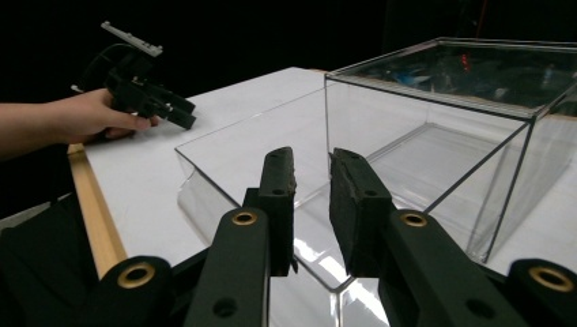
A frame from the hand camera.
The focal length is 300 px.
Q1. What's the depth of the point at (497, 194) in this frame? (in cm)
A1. 17.1 cm

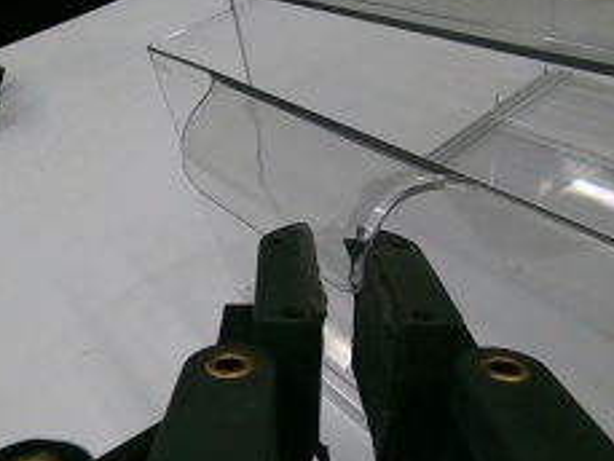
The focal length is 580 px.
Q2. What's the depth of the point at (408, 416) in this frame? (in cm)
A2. 8.0 cm

